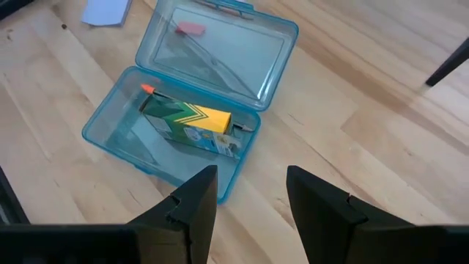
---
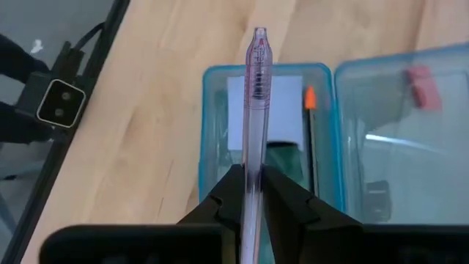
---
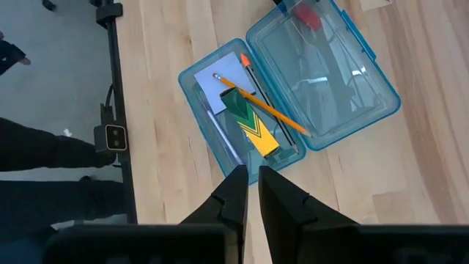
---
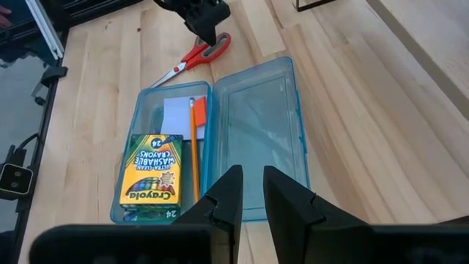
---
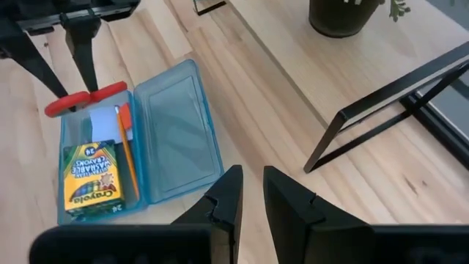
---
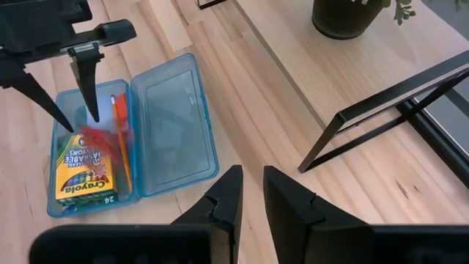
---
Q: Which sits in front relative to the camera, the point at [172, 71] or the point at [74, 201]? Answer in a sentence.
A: Of the point at [172, 71] and the point at [74, 201], the camera is closer to the point at [74, 201].
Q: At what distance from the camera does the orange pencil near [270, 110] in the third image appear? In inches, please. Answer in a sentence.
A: From the look of it, the orange pencil near [270, 110] in the third image is 13.4 in from the camera.
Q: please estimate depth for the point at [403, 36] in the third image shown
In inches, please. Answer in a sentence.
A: From where the picture was taken, the point at [403, 36] in the third image shown is about 13.4 in away.
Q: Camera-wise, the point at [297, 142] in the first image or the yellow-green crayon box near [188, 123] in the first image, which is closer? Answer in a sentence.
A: Of the point at [297, 142] in the first image and the yellow-green crayon box near [188, 123] in the first image, nearest the camera position is the yellow-green crayon box near [188, 123] in the first image.
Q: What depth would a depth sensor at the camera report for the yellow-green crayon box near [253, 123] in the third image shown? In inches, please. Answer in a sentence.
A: The yellow-green crayon box near [253, 123] in the third image shown sits 12.1 in from the camera.
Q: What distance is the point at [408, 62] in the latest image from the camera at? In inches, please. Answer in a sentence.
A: Relative to the camera, the point at [408, 62] in the latest image sits at a depth of 10.0 in.
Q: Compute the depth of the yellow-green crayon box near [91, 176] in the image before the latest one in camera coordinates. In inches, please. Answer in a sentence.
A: The depth of the yellow-green crayon box near [91, 176] in the image before the latest one is 13.9 in.
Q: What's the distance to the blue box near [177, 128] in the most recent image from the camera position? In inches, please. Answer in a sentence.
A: The blue box near [177, 128] in the most recent image sits 16.0 in from the camera.
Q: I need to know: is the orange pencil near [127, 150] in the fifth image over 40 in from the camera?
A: no
